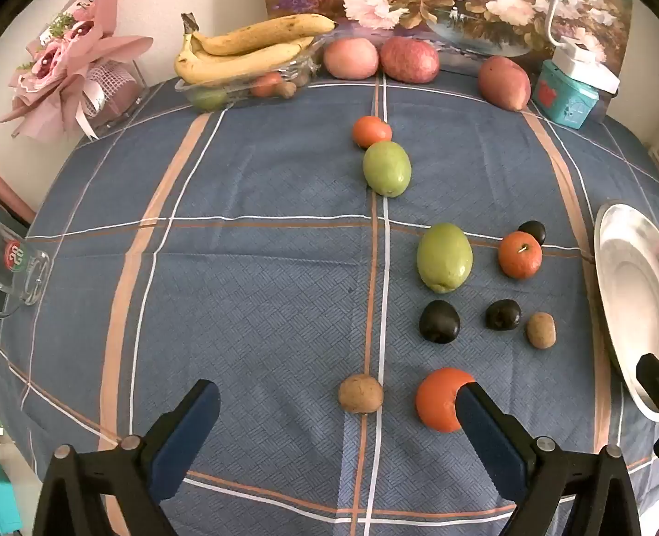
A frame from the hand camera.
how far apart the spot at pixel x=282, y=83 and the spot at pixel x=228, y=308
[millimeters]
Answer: 279 mm or so.
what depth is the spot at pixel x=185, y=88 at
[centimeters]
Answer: I'd say 28.5 cm.
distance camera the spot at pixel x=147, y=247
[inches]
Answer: It's about 9.3 in away.
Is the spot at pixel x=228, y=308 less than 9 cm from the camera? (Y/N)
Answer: N
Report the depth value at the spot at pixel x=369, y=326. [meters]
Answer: Estimated at 0.188 m.
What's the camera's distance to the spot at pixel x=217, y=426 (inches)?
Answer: It's 6.5 in away.
